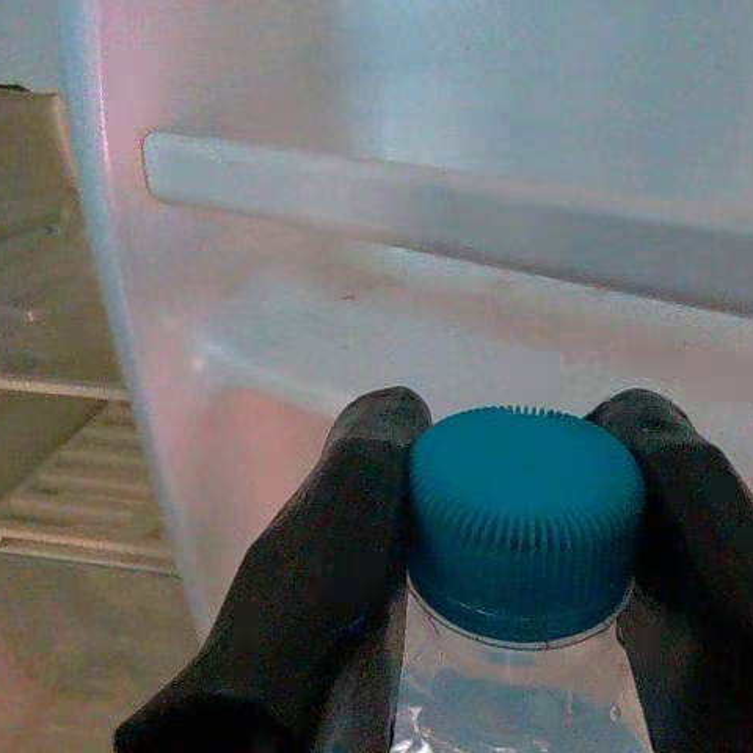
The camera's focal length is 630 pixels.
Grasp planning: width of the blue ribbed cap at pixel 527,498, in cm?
2.4
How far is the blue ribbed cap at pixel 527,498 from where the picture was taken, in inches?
2.7
